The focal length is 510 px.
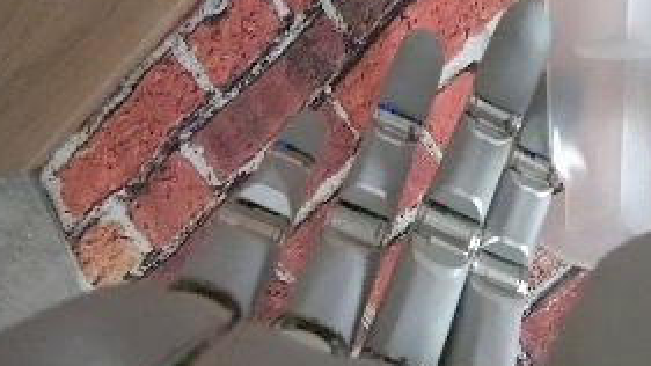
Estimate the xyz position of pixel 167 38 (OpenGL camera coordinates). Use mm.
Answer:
(-143, 128, -582)

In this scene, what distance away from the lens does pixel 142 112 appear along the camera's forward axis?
593 millimetres

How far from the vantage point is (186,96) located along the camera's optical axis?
1.891ft

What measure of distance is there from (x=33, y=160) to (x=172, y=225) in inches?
5.89

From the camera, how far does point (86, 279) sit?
0.603 metres

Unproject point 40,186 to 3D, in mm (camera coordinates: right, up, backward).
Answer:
(-278, -8, -631)

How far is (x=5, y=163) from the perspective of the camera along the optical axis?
1.963 feet

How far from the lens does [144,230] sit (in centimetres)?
59.1

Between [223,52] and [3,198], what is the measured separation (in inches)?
9.65

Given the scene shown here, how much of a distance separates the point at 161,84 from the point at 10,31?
5.10 inches

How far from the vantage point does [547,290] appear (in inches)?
17.27

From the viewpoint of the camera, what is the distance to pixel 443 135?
47.7 centimetres

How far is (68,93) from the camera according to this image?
1.872 ft

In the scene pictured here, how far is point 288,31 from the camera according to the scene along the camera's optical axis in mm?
541

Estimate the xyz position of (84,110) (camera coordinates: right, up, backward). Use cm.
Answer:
(-22.4, 6.2, -60.0)
